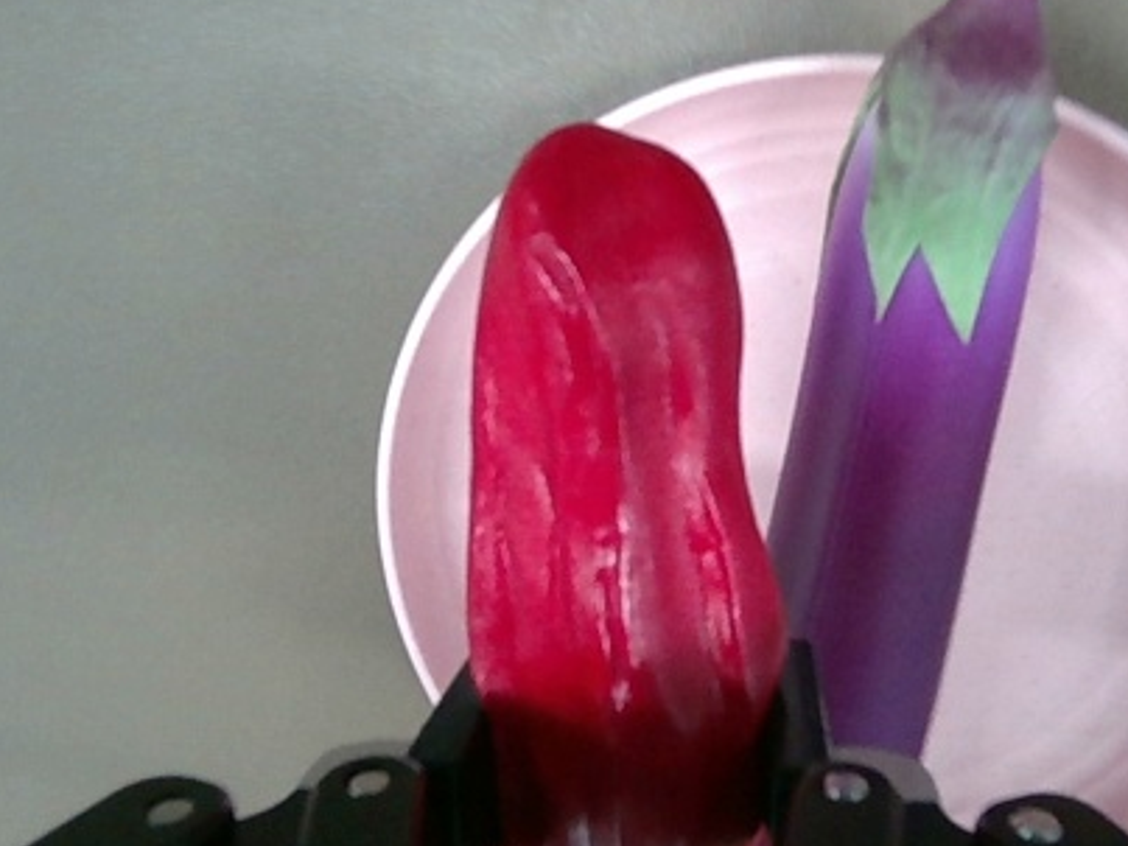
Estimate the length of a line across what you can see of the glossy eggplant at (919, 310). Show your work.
Physical size ~ 3.1 cm
Endpoints: (818, 291), (1016, 329)
Size in pixels = sqrt((1016 - 818)**2 + (329 - 291)**2) = 202 px
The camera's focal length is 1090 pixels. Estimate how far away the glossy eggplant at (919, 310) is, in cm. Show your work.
Distance from the camera = focal length * physical size / size in pixels = 1090 * 3.1 / 202 = 16.7 cm
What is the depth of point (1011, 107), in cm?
16.5
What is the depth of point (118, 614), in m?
0.285
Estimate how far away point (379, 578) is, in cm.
27.1
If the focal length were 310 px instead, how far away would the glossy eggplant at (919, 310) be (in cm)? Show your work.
Distance from the camera = focal length * physical size / size in pixels = 310 * 3.1 / 202 = 4.8 cm
